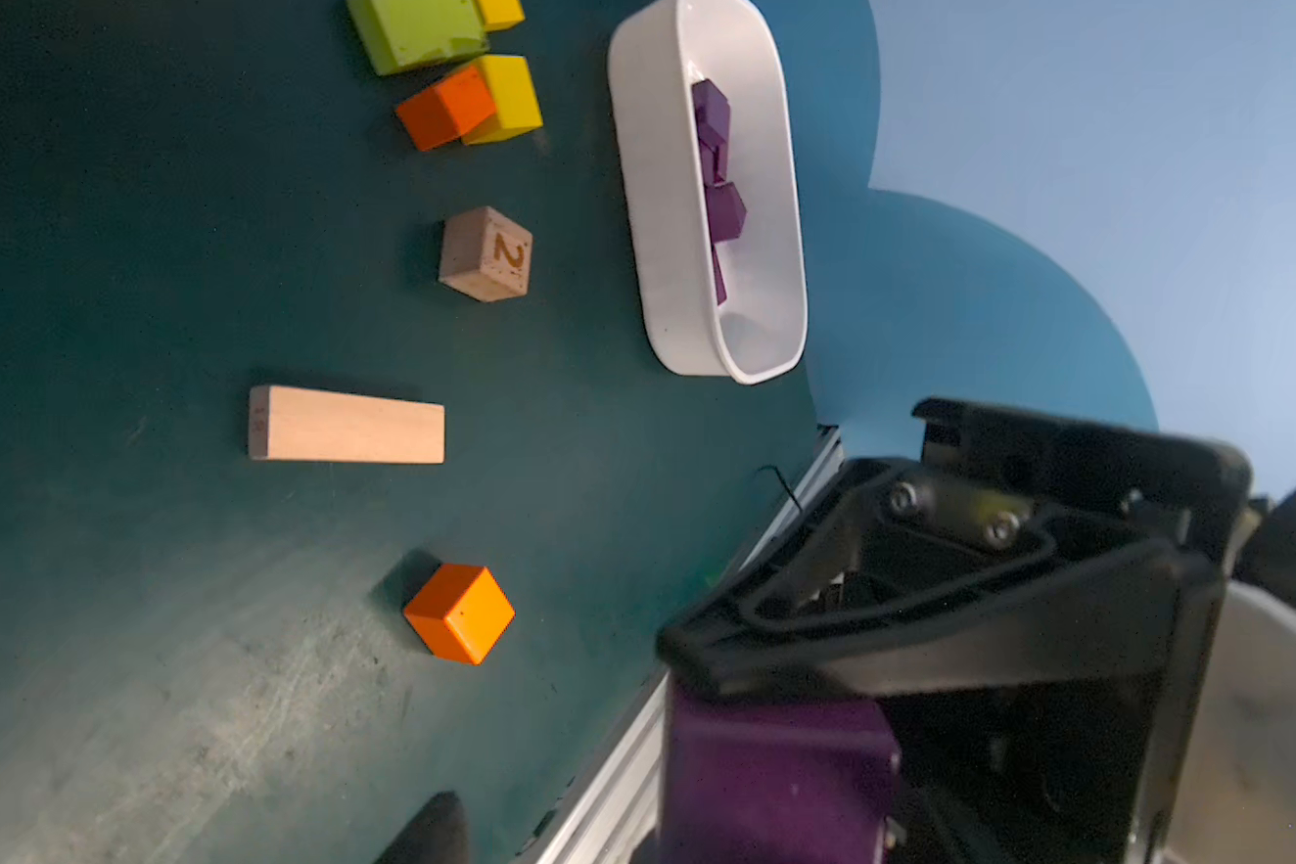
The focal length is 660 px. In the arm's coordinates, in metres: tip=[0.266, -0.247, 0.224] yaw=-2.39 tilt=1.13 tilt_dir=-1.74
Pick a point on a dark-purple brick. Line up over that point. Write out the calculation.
Dark-purple brick: pixel (775, 815)
Spot straight below the gripper: (690, 801)
Error right in the image ≈ 0.003 m
Error up in the image ≈ 0.000 m
Image right, in the arm's axes = (cos(yaw), sin(yaw)) = (cos(-2.39), sin(-2.39)) = (-0.731, -0.683)
Image up, in the arm's axes = (-sin(yaw), cos(yaw)) = (0.683, -0.731)
Move = error right * image right + error up * image up = 0.003 * (-0.731, -0.683) + 0.000 * (0.683, -0.731) = (-0.002, -0.002) m
Goal = tip + move = (0.266, -0.247) + (-0.002, -0.002) = (0.264, -0.249) m
Distance to move = sqrt((-0.002)^2 + (-0.002)^2) = 0.003 m
Already lined up (within 0.02 m)? 0.003 < 0.02, so yes
